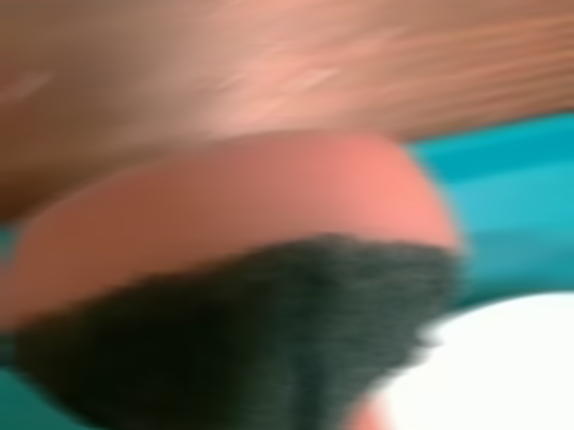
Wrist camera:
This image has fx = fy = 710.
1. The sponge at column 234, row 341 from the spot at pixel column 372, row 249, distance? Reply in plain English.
Roughly 2.2 cm.
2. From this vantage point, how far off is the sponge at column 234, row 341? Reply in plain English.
It's about 8.9 cm away.
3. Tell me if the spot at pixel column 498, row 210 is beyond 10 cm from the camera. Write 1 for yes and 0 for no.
1
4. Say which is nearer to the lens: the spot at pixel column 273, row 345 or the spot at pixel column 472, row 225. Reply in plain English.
That's the spot at pixel column 273, row 345.
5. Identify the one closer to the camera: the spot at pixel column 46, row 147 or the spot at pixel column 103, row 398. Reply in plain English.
Pretty sure it's the spot at pixel column 103, row 398.
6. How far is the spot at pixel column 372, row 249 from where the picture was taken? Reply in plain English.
I'd say 9.4 cm.
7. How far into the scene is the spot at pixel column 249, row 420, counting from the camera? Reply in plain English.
The camera is 9.0 cm from the spot at pixel column 249, row 420.
